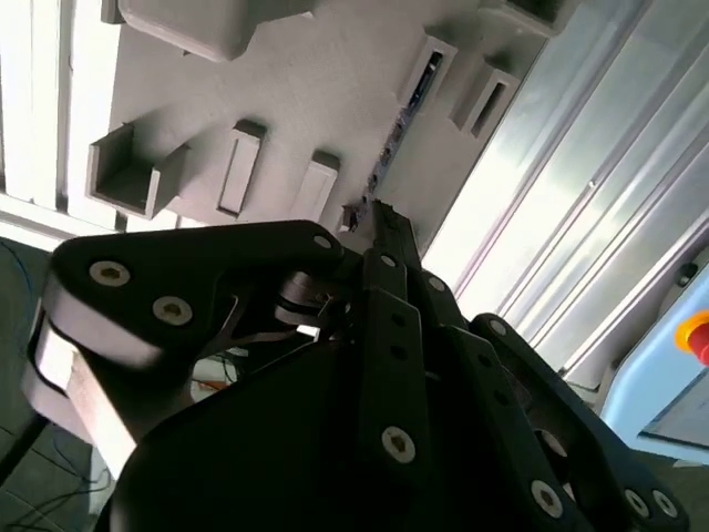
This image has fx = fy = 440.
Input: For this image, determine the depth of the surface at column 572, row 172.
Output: That's 0.266 meters.
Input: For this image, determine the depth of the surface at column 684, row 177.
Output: That's 0.265 meters.
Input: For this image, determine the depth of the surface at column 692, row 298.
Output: That's 0.270 meters.
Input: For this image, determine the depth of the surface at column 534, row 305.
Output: That's 0.321 meters.
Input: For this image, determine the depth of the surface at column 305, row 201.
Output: That's 0.267 meters.
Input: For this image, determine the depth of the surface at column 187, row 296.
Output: That's 0.080 meters.
